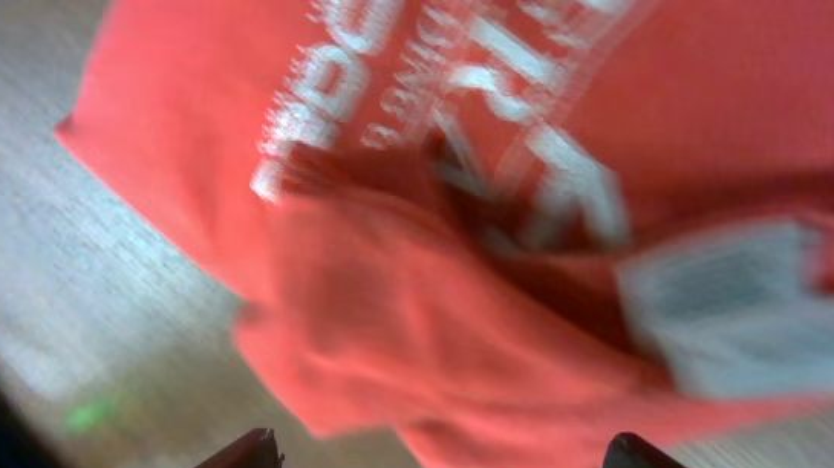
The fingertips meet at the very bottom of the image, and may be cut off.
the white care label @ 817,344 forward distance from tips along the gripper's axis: 1.4 in
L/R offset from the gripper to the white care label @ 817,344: right by 3.8 in
